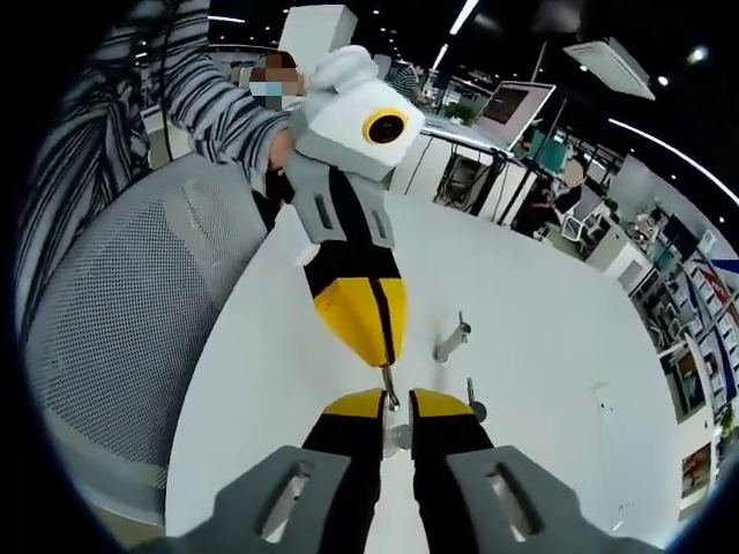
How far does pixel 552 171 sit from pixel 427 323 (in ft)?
5.62

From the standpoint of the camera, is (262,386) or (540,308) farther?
(540,308)

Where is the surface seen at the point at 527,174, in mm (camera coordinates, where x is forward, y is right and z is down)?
(1472, 1062, -803)

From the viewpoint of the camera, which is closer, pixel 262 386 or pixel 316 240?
pixel 316 240

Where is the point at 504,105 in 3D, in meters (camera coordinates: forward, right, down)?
(0.545, 0.372, -0.551)

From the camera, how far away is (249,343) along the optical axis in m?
0.22

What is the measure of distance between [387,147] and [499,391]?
0.921ft

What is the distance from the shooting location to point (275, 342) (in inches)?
9.18

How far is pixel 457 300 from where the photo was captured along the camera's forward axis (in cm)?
34.3

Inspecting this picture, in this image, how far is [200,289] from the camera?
0.770ft

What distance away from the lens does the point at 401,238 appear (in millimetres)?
414

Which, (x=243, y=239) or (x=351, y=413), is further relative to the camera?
(x=243, y=239)

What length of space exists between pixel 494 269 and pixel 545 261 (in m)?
0.23

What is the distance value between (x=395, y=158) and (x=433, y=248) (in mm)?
276

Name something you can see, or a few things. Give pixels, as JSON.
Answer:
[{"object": "cotter pin", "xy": [388, 386]}]

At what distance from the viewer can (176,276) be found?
0.20 metres

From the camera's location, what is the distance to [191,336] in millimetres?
212

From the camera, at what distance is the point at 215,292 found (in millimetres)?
259
